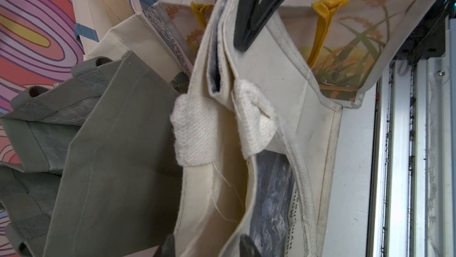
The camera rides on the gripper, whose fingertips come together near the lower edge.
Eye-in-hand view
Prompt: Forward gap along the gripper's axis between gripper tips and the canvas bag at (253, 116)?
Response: 3 centimetres

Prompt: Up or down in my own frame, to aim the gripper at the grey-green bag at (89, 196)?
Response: Down

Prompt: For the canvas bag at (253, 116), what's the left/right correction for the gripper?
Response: 2 centimetres to the right

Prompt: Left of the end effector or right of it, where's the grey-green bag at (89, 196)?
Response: Left

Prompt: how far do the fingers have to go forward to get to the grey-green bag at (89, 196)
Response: 9 centimetres

